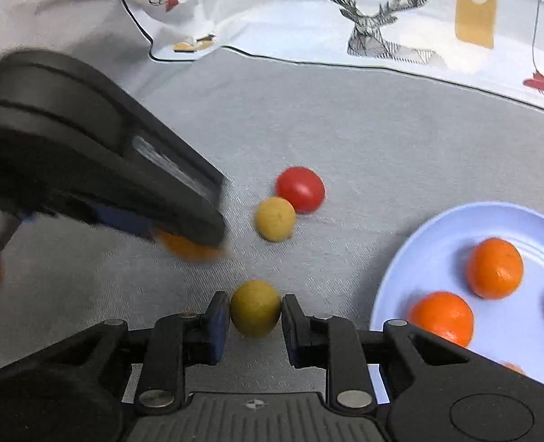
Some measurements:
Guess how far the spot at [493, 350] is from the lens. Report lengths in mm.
162 mm
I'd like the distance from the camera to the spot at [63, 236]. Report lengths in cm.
23.6 cm
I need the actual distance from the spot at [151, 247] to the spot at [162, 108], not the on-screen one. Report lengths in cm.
16.3 cm
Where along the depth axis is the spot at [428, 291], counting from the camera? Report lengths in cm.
18.8 cm
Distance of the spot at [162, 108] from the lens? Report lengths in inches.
12.4 in
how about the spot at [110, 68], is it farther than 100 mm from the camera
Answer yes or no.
yes
